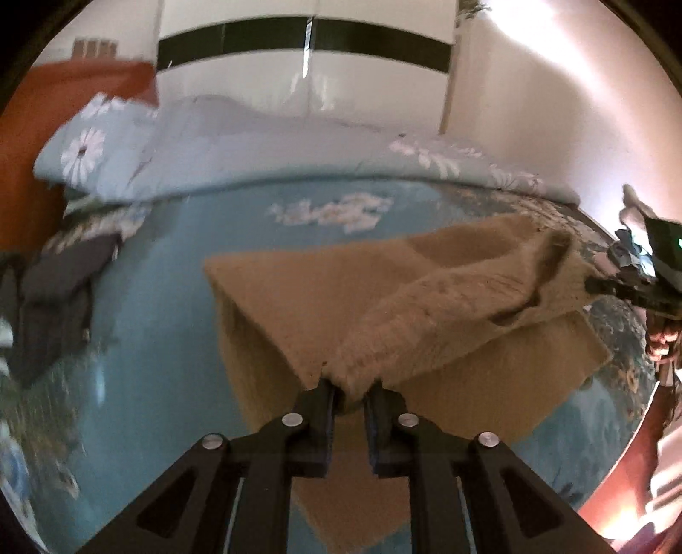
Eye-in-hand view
Tell me: the spot at pixel (x=196, y=248) or the spot at pixel (x=139, y=347), which is nearer the camera?
Should be the spot at pixel (x=139, y=347).
Tell me: the spot at pixel (x=171, y=220) or the spot at pixel (x=555, y=206), which is nearer the camera?
Should be the spot at pixel (x=171, y=220).
Tell me: the spot at pixel (x=339, y=133) or the spot at pixel (x=486, y=189), which is nearer the camera?
Should be the spot at pixel (x=486, y=189).
What's the distance from my viewpoint to the spot at pixel (x=134, y=234)?
Looks like 348 mm.
What is the true 3D distance from the spot at pixel (x=171, y=220) to the spot at pixel (x=486, y=189)?
Straight line: 784 mm.
In three-dimensional space, how far apart are the spot at pixel (x=196, y=248) and the spot at pixel (x=339, y=133)?
roughly 656 mm
Any idea how far the spot at pixel (x=139, y=347) is from the spot at pixel (x=555, y=206)?
That's roughly 1175 mm.
